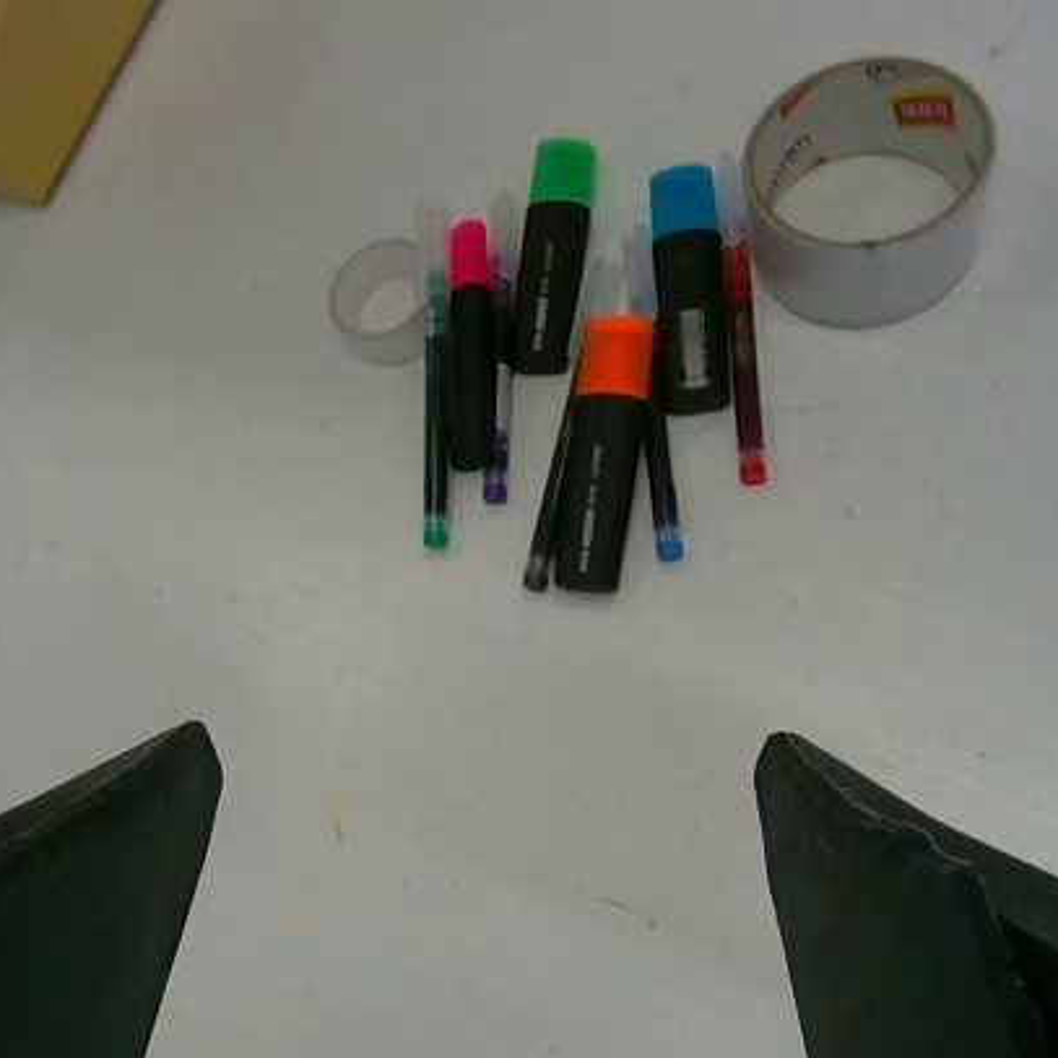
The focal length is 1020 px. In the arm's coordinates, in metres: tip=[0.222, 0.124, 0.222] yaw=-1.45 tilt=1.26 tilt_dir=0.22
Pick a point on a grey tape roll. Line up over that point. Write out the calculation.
Grey tape roll: at (887, 105)
Going straight down, the gripper lands at: (688, 900)
Error right in the picture ≈ 0.093 m
Error up in the picture ≈ 0.282 m
Picture right, in the arm's axes = (cos(yaw), sin(yaw)) = (cos(-1.45), sin(-1.45)) = (0.121, -0.993)
Picture up, in the arm's axes = (-sin(yaw), cos(yaw)) = (0.993, 0.121)
Move = error right × picture right + error up × picture up = 0.093 × (0.121, -0.993) + 0.282 × (0.993, 0.121) = (0.291, -0.058) m
Goal = tip + move = (0.222, 0.124) + (0.291, -0.058) = (0.513, 0.066) m
Distance to move = √(0.291² + (-0.058)²) = 0.297 m
Lined up before moving (within 0.02 m)? 0.297 ≥ 0.02, so no
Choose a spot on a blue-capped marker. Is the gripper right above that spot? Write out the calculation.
Blue-capped marker: at (679, 193)
Going straight down, the gripper lands at: (688, 900)
Error right in the picture ≈ 0.013 m
Error up in the picture ≈ 0.269 m
Picture right, in the arm's axes = (cos(yaw), sin(yaw)) = (cos(-1.45), sin(-1.45)) = (0.121, -0.993)
Picture up, in the arm's axes = (-sin(yaw), cos(yaw)) = (0.993, 0.121)
Move = error right × picture right + error up × picture up = 0.013 × (0.121, -0.993) + 0.269 × (0.993, 0.121) = (0.269, 0.020) m
Goal = tip + move = (0.222, 0.124) + (0.269, 0.020) = (0.491, 0.144) m
Distance to move = √(0.269² + 0.020²) = 0.270 m
Lined up (within 0.02 m)? 0.270 ≥ 0.02, so no
